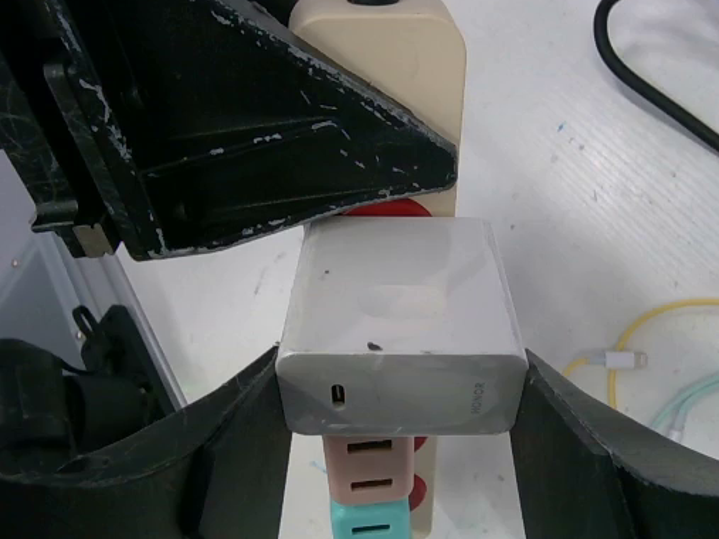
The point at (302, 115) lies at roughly 0.135 m from the camera.
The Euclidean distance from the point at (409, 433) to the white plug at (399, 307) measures 0.030 m.
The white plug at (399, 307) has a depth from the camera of 0.129 m.
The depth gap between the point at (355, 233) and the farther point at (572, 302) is 0.145 m.
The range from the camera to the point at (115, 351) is 0.511 m.
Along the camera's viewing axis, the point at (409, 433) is 0.129 m out.
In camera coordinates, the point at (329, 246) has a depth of 0.147 m.
